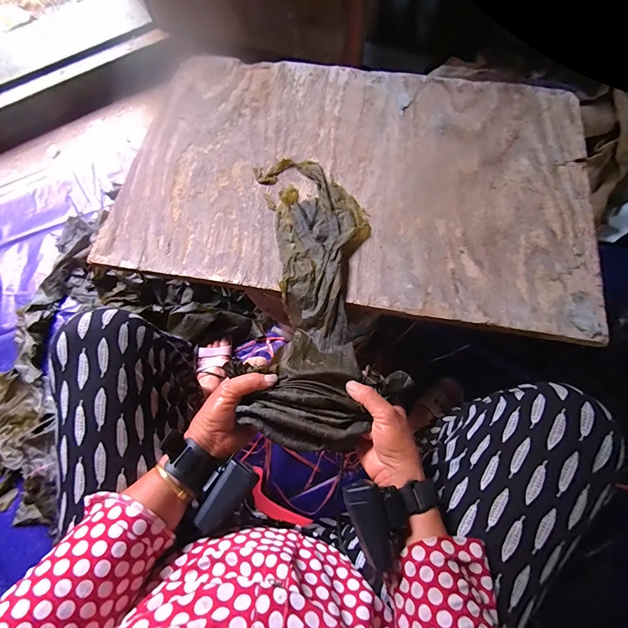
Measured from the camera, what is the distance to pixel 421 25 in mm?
1091

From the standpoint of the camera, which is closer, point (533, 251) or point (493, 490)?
point (493, 490)

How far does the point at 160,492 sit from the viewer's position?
31.6 centimetres

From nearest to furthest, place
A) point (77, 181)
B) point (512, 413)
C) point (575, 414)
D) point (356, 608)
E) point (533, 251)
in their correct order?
point (356, 608)
point (575, 414)
point (512, 413)
point (533, 251)
point (77, 181)

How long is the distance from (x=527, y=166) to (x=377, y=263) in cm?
29.0

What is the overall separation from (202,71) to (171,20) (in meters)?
0.85

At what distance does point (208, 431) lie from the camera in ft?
1.15

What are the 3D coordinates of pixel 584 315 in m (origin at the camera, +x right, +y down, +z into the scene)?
(0.338, 0.002, 0.408)

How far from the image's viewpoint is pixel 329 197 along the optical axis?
49.1cm

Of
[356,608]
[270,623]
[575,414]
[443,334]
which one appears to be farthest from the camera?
[443,334]

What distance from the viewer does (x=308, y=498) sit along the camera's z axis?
693 millimetres

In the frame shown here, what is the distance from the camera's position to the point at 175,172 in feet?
1.73

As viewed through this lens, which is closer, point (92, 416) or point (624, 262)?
point (92, 416)

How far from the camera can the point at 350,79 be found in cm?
58.3

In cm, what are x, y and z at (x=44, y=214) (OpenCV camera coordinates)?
(-84.8, -31.4, 102.9)

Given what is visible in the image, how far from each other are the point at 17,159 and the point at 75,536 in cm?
136.2

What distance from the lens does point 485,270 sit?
0.44 meters

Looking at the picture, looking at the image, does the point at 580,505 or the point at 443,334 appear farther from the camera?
the point at 443,334

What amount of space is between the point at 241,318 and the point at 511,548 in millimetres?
663

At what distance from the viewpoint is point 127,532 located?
28.9cm

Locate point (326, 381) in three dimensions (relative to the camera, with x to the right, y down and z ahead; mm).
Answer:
(15, 80, 386)

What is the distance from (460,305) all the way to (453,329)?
0.41 meters

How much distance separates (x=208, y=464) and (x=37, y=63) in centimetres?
160.7
